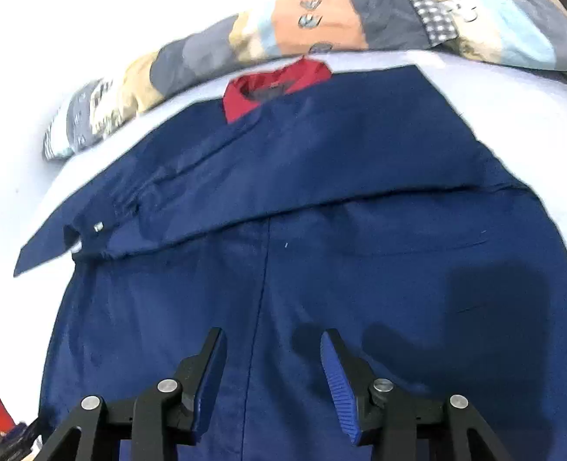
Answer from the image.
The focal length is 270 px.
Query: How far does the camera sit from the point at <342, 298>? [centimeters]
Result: Approximately 16.0 centimeters.
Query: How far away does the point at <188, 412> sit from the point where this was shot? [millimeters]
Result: Approximately 60 millimeters.
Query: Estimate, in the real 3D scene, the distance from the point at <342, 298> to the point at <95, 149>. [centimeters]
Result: Approximately 76.1 centimeters.
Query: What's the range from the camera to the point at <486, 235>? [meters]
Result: Approximately 0.149 meters.
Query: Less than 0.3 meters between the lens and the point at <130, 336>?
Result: Yes.
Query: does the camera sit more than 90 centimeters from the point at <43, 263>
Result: No.
